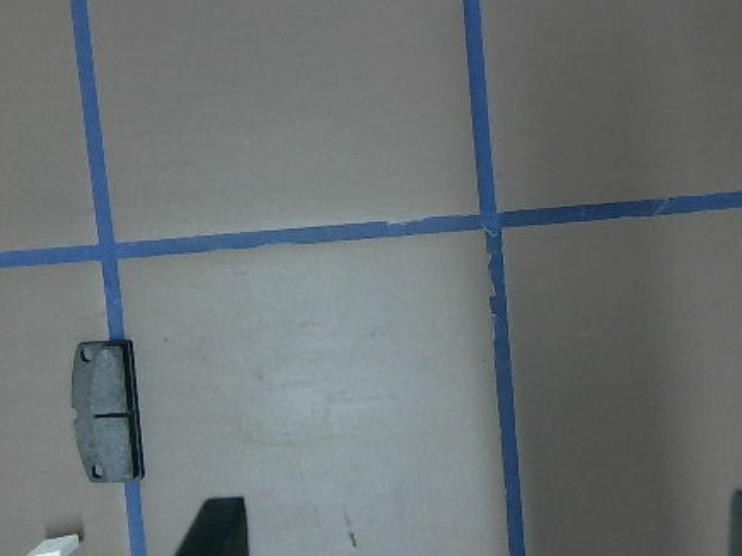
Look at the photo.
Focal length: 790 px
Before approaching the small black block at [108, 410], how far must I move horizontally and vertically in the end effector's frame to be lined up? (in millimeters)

210 millimetres to the left, then 94 millimetres down

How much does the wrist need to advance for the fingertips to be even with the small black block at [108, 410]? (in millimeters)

about 322 millimetres

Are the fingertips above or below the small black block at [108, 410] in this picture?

below

